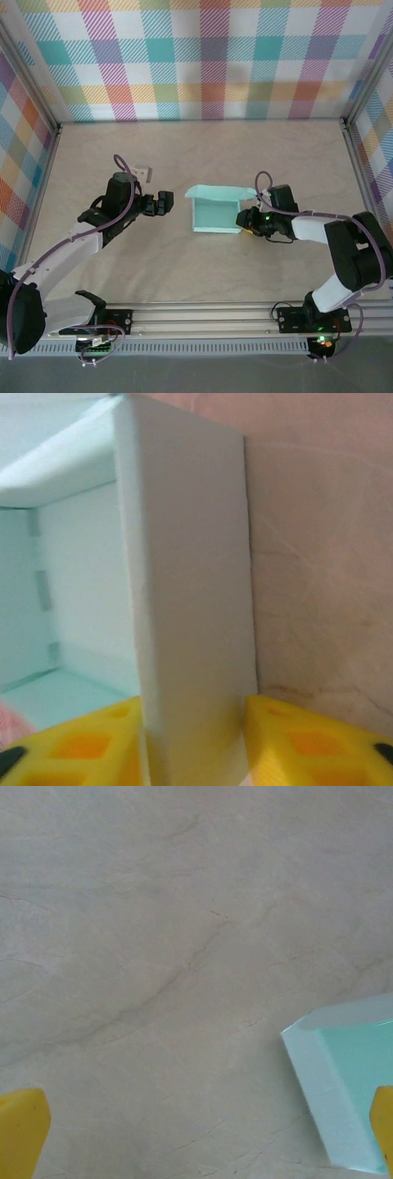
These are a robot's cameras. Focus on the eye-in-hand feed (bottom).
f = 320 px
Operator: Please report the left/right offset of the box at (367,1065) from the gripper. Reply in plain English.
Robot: My estimate is 13.8 centimeters right.
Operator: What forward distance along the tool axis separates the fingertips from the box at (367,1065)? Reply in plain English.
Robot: 14.7 centimeters forward.
